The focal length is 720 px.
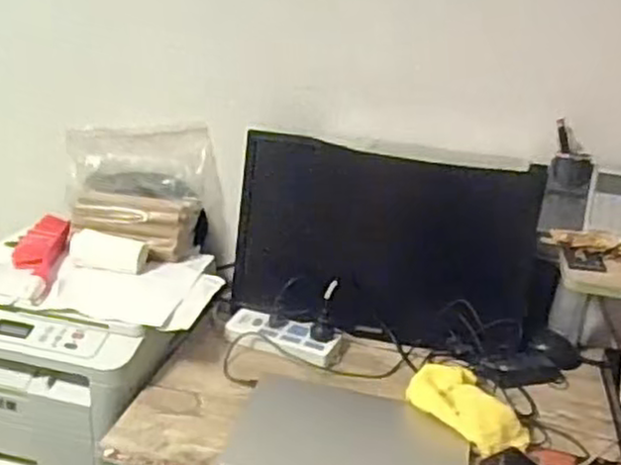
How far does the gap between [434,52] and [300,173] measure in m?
0.283

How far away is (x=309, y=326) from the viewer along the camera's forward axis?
1.150 m

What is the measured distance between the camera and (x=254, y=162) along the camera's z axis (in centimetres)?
118.9

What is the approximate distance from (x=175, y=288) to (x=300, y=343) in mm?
214

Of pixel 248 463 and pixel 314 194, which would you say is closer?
pixel 248 463

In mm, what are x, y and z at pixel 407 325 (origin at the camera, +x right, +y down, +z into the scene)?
(158, 151, 1180)

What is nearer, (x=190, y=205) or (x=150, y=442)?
(x=150, y=442)

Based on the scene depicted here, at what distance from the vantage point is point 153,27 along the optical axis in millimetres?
1263

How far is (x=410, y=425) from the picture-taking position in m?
1.022

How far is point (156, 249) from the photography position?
1.204m

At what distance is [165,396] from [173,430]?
0.243 ft

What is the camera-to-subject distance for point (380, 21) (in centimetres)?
109.1

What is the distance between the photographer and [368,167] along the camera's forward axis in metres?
1.160

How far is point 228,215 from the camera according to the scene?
1.255 metres

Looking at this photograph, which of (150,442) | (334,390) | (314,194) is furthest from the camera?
(314,194)

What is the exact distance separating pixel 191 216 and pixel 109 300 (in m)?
0.231

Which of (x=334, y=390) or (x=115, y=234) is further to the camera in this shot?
(x=115, y=234)

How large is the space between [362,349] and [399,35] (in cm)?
49.2

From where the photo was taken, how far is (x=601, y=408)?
1.069 meters

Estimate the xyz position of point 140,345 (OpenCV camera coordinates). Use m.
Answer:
(-0.243, 0.162, 1.027)

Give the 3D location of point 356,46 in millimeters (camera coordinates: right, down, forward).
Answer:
(71, -289, 1123)

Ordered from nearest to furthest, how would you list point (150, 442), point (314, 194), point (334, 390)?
point (150, 442)
point (334, 390)
point (314, 194)

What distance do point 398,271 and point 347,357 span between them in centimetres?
16.4
